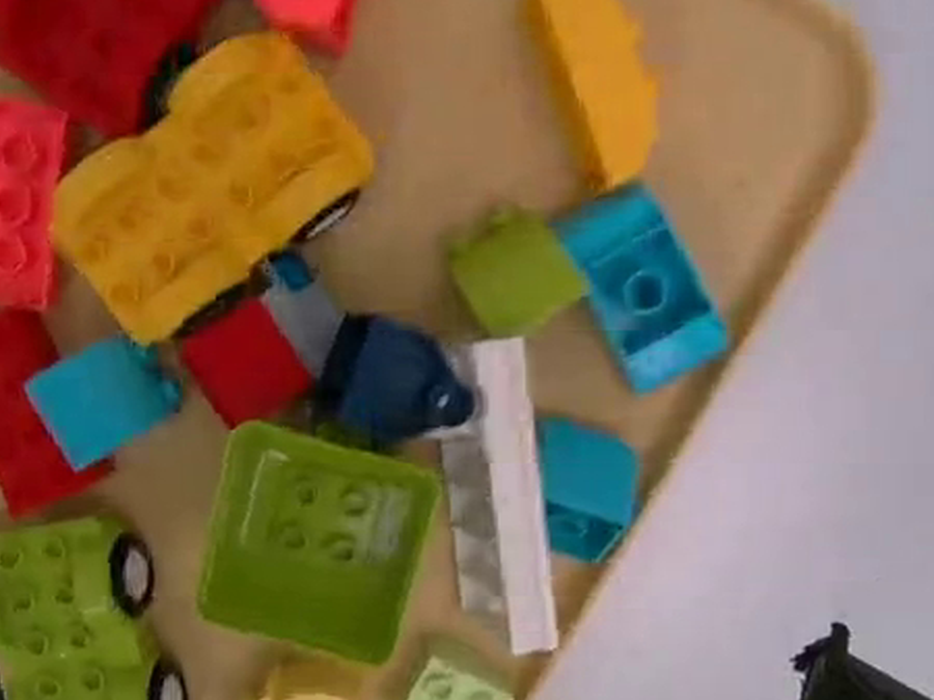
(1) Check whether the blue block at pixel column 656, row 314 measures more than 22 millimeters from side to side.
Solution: Yes.
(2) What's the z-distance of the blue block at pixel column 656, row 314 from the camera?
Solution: About 249 millimeters.
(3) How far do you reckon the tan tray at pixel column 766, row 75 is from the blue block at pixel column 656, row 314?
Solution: About 84 millimeters.
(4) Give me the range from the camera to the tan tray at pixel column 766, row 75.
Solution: About 253 millimeters.
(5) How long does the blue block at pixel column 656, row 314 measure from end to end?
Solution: About 60 millimeters.
